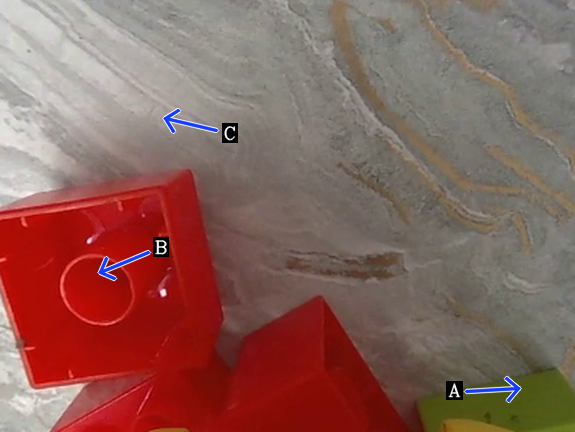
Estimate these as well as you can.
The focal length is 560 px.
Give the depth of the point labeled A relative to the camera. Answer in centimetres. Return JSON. {"result_cm": 11.3}
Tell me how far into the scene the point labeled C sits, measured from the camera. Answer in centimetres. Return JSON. {"result_cm": 10.9}
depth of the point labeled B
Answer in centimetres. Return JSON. {"result_cm": 9.4}
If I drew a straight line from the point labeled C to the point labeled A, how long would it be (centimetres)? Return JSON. {"result_cm": 9.0}
